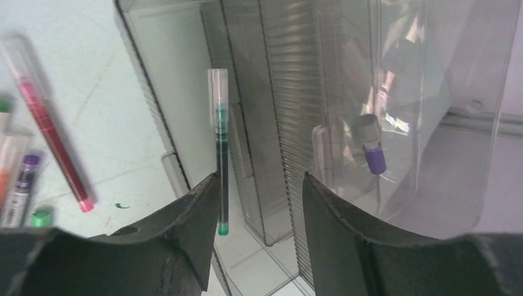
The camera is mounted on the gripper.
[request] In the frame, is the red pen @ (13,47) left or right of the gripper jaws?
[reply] left
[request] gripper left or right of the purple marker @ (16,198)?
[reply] right
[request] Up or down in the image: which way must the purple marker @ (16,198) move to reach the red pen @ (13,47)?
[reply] up
